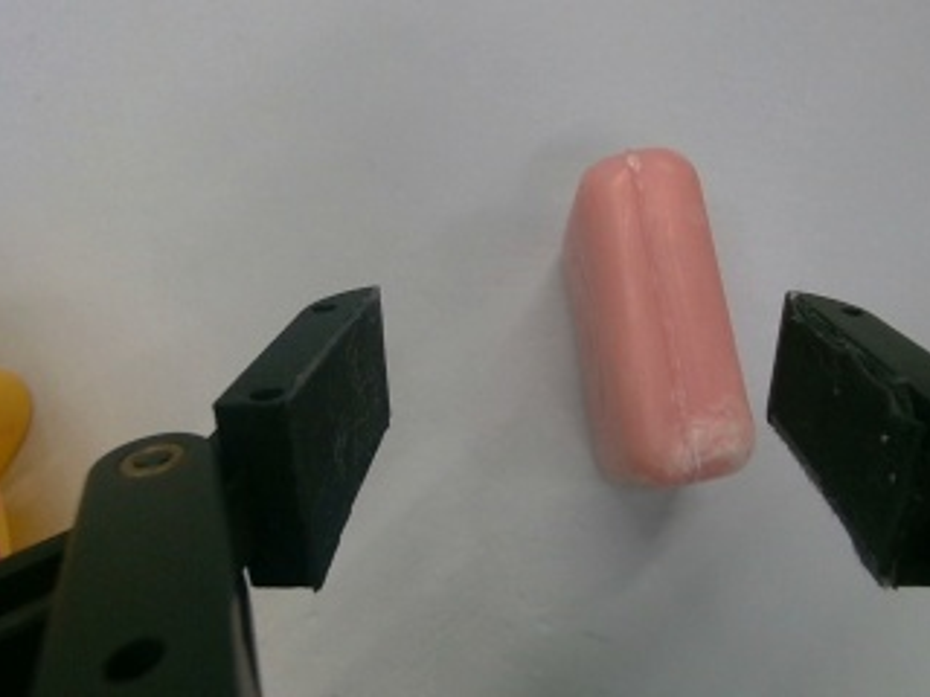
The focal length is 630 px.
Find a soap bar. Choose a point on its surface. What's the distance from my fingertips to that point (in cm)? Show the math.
Where the fingertips would meet: at (568, 321), depth ~ 10.8 cm
Soap bar: at (669, 419), depth ~ 13.3 cm
Ahead = object depth - fingertip depth = 13.3 - 10.8 = 2.5 cm
Right of the fingertips ~ 2.3 cm
Down from the fingertips ~ 2.0 cm
Straight-line distance = sqrt(ahead**2 + right**2 + down**2) = sqrt(2.5**2 + 2.3**2 + 2.0**2) = 3.9 cm
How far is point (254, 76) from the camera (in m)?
0.204
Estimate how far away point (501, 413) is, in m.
0.185
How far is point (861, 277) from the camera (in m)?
0.200
